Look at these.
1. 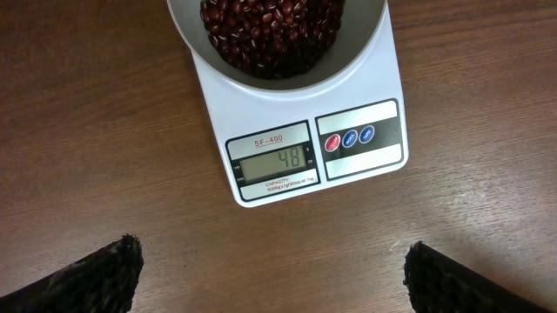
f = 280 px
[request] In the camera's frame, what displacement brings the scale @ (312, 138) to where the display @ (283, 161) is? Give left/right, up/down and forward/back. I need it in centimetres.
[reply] left by 2.3cm, down by 1.8cm, forward by 0.3cm
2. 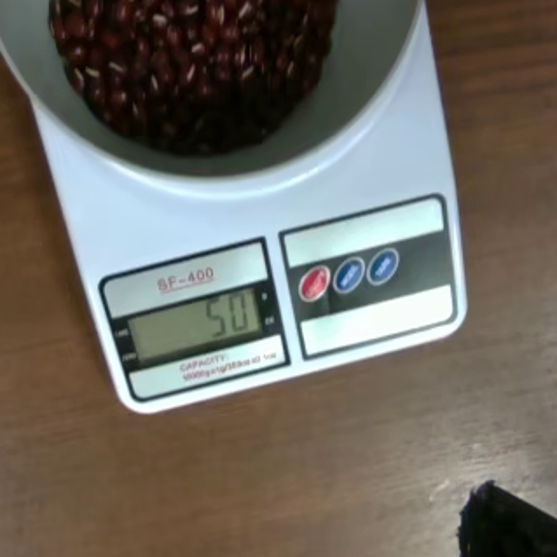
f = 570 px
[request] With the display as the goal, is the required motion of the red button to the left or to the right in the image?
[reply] left
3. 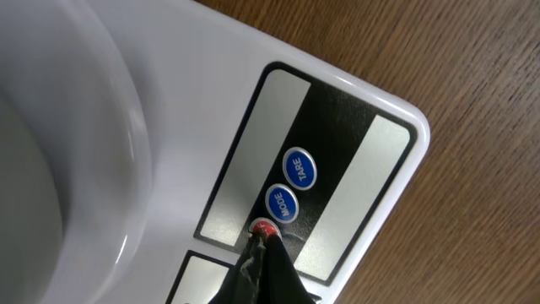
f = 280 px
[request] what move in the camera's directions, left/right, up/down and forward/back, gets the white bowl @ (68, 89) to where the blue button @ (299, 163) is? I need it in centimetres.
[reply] right by 6.6cm, down by 2.1cm, forward by 1.6cm
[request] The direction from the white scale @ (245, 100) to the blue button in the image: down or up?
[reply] down
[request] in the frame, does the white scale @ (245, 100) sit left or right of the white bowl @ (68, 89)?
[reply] right
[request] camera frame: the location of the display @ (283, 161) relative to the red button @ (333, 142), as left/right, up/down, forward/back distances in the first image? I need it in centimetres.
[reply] left by 4.1cm, down by 1.6cm, forward by 0.1cm
